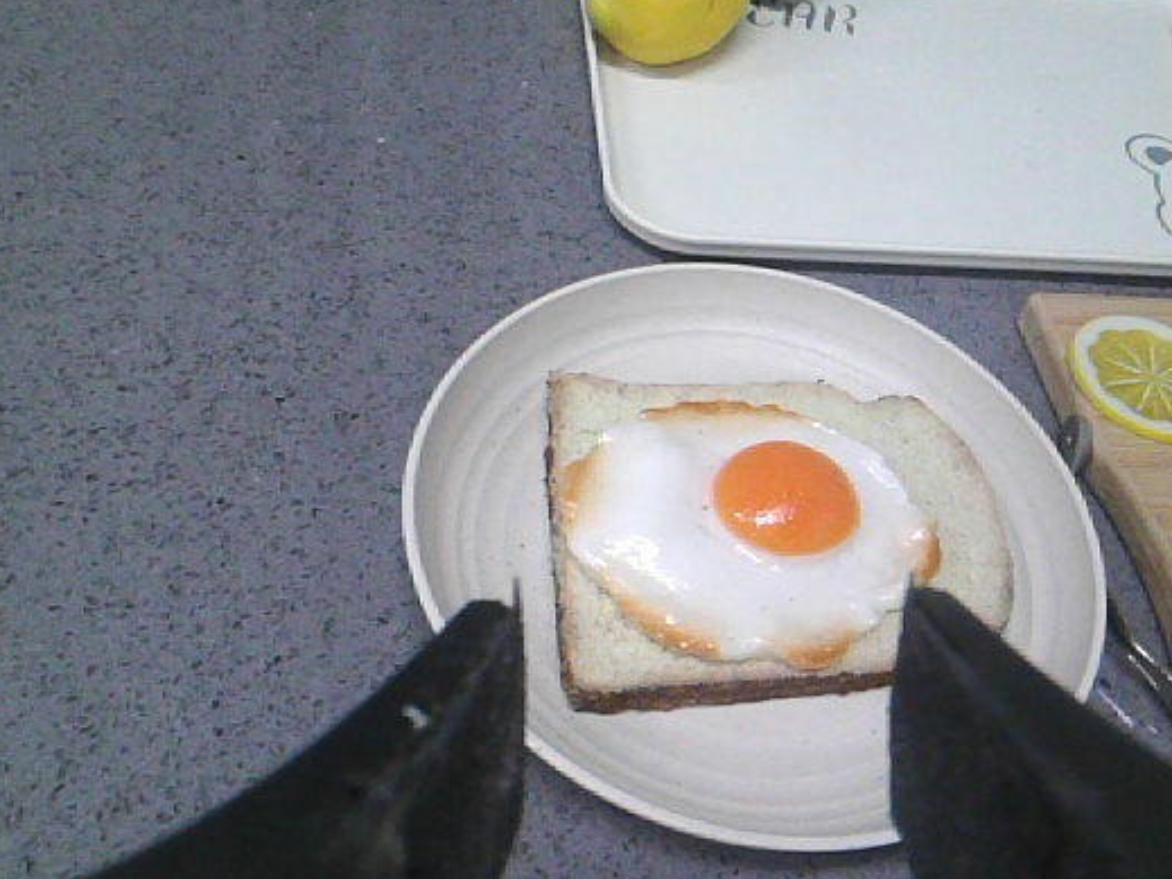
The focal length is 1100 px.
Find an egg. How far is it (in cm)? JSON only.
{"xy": [750, 534], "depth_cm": 30.7}
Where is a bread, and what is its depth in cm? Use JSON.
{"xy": [619, 669], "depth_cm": 28.4}
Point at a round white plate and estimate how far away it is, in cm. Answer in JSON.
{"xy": [771, 773], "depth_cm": 28.7}
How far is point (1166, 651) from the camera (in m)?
0.337
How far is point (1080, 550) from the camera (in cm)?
32.9
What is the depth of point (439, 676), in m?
0.094
